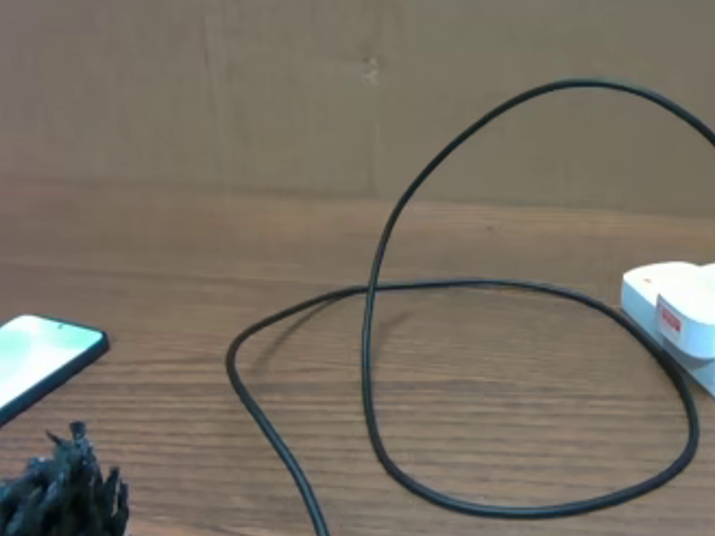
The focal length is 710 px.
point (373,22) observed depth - 59.1cm
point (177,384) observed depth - 43.2cm
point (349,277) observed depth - 52.9cm
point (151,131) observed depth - 69.7cm
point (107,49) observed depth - 67.1cm
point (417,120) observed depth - 61.7cm
